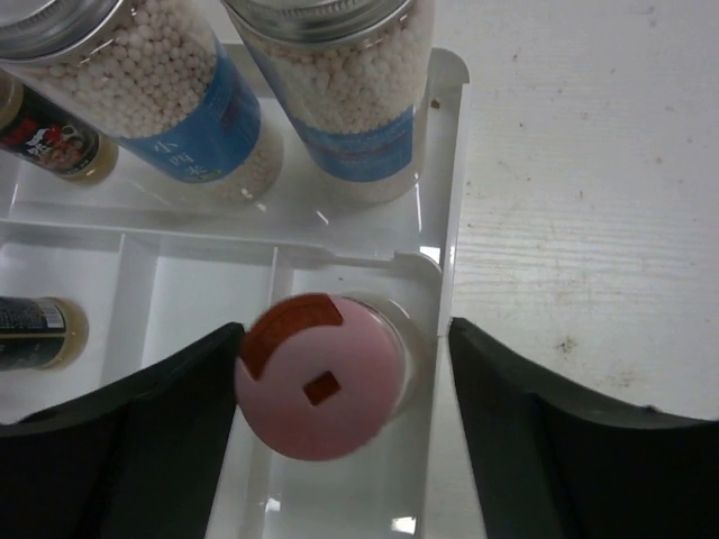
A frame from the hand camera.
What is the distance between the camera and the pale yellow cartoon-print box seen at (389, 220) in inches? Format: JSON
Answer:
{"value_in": null}
Estimate the camera's range to pixel (576, 417). I need it in inches. Format: JSON
Answer:
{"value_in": 2.6}
farther from camera: the pink-capped jar seen at (322, 389) or pixel (627, 119)? Format: JSON
Answer:
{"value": "pixel (627, 119)"}
what depth is pixel (206, 463) at
I need it in inches. Format: JSON
Answer:
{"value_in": 4.4}
